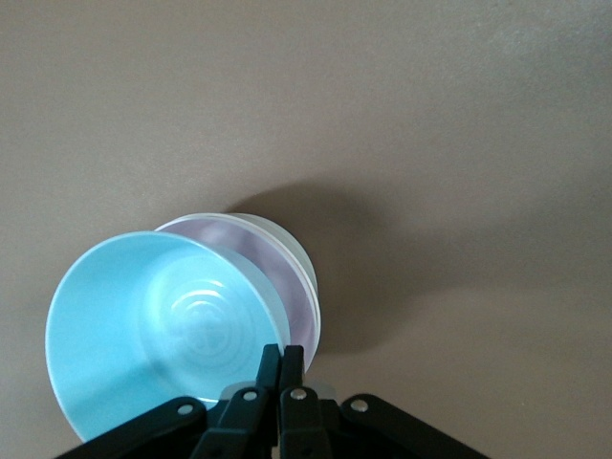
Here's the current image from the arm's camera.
Estimate the distance between the camera and the pink bowl at pixel (286, 278). Report lengths in cm.
22.0
Is it more than 40cm from the camera to the white bowl at pixel (296, 251)?
No.
How far away does the blue bowl at pixel (162, 335) sit from the point where this was shot? Report lengths in cm.
20.4
nearer the camera? pixel (125, 43) or pixel (119, 233)
pixel (125, 43)
